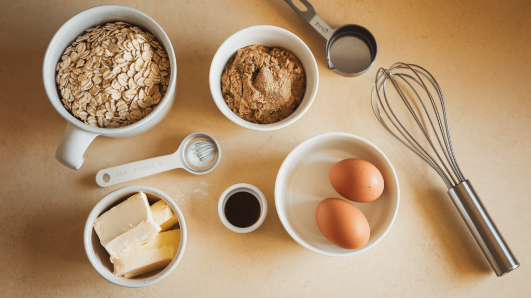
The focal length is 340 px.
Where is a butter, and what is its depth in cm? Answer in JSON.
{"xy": [149, 255], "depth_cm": 30.5}
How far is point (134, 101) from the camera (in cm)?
30.4
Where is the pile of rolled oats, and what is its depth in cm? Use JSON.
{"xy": [113, 75], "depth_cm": 29.7}
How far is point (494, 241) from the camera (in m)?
0.33
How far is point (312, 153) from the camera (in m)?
0.34
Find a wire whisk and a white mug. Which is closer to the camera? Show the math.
Wire whisk: at (436, 147), depth ~ 36.6 cm
White mug: at (78, 126), depth ~ 27.8 cm
Depths: 27.8 < 36.6
Closer: white mug
